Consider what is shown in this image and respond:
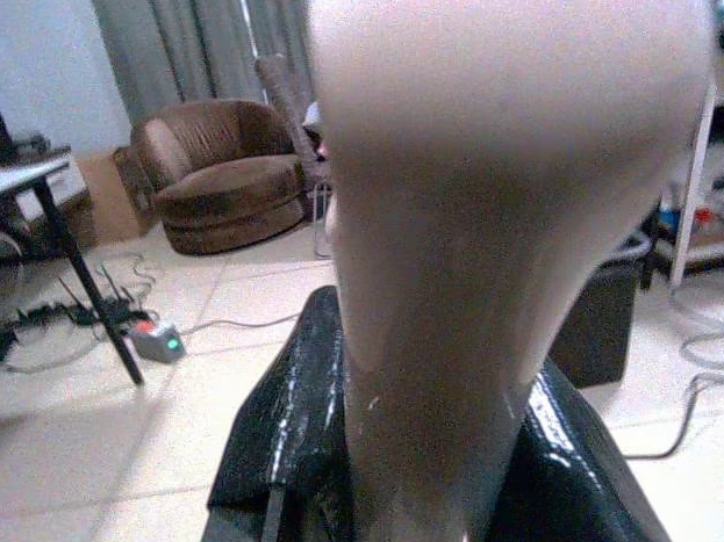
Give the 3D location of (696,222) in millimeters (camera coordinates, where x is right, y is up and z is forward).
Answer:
(968, 141, 1363)

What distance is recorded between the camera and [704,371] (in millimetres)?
1074

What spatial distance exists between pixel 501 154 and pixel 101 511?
1.218 m

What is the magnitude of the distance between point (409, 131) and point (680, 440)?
1.139 metres

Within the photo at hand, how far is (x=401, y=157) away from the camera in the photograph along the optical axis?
56 millimetres

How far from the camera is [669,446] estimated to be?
932 millimetres

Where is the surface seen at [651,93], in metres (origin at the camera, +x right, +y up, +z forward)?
(0.034, 0.021, 0.055)

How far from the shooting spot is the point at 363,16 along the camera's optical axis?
56 mm

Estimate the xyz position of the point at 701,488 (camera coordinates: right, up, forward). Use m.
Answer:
(0.612, -0.392, 0.855)

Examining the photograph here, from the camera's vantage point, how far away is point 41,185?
1071mm

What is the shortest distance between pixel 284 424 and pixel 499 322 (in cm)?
2.9

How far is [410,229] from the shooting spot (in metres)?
0.056

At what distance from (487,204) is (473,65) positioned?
1.6 centimetres

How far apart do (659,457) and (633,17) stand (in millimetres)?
1091

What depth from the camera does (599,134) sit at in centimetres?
5.5

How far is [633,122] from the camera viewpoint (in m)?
0.055

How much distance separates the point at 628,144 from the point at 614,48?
11 millimetres

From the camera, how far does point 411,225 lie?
0.056m
